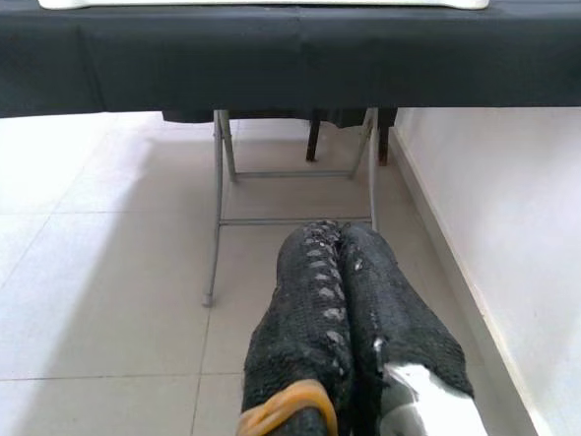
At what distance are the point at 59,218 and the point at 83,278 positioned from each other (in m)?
0.29

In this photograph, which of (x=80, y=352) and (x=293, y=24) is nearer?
(x=293, y=24)

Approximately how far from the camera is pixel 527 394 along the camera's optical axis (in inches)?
28.40

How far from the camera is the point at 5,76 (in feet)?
1.39

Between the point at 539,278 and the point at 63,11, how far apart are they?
77.9 centimetres

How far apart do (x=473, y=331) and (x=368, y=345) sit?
943 millimetres

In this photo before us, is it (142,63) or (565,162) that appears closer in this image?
(142,63)

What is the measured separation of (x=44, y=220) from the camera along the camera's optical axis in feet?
3.93

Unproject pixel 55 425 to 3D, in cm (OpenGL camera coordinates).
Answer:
(-45.7, -40.4, -78.5)

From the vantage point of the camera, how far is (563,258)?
2.008ft

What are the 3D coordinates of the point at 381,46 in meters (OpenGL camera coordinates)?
(0.098, 0.184, -0.422)

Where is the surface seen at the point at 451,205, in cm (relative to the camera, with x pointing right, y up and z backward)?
(39.5, 3.1, -96.8)

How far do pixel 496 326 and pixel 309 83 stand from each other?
65.7 centimetres

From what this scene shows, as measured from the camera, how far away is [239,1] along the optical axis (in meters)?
0.44

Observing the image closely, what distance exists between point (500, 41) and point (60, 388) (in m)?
0.98

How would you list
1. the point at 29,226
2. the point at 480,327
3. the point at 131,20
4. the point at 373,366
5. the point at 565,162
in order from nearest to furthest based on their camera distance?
the point at 373,366, the point at 131,20, the point at 565,162, the point at 480,327, the point at 29,226

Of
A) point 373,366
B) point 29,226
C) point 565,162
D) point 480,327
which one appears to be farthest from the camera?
point 29,226

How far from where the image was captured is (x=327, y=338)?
0.203 feet

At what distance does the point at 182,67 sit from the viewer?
16.83 inches

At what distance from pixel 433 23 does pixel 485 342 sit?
681 mm

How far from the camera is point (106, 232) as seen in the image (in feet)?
3.79

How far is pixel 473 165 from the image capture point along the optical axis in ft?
2.85
